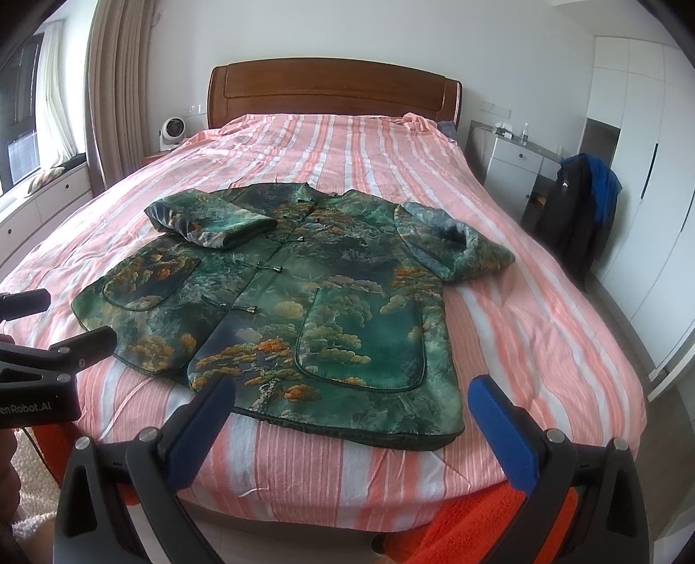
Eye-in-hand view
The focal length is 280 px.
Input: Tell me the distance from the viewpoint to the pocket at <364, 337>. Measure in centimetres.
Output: 33.8 cm
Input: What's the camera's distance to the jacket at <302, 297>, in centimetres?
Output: 39.3 cm
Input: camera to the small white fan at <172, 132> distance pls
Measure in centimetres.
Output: 155.7 cm
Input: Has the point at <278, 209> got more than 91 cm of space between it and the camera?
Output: no
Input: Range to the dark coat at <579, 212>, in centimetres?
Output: 118.0 cm
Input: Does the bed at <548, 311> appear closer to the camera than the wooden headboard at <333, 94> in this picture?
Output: yes
